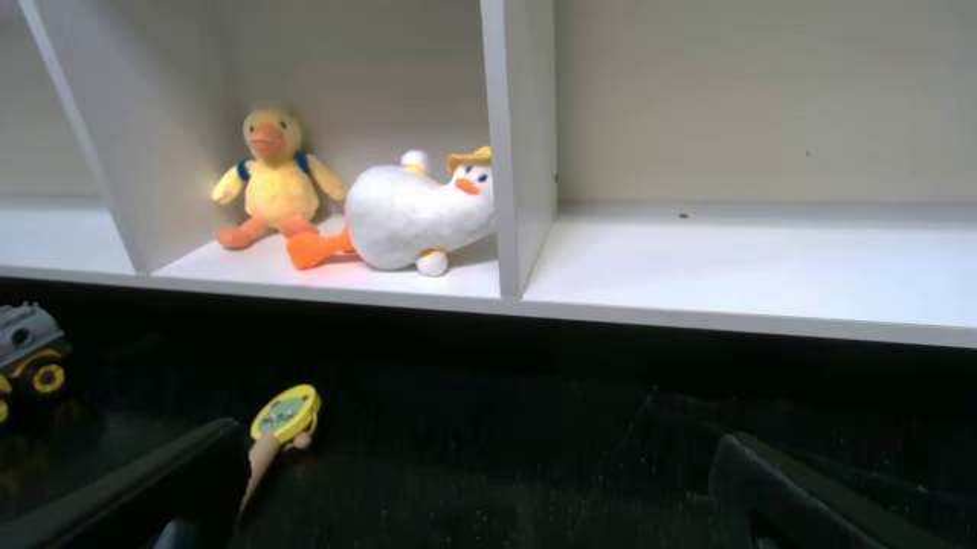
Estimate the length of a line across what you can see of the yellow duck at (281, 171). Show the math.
Real span ≈ 10.2 cm
Opposite edges: (213, 187), (322, 163)
Apparent span = √((322 - 213)² + (187 - 163)²) = 112 px
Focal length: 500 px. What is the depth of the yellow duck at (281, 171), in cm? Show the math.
Distance from the camera = focal length · real span / apparent span = 500 · 10.2 / 112 = 45.5 cm
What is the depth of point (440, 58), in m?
0.443
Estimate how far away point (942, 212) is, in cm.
39.5
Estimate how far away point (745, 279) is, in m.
0.323
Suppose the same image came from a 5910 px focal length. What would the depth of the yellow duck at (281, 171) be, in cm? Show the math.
Distance from the camera = focal length · real span / apparent span = 5910 · 10.2 / 112 = 538.2 cm
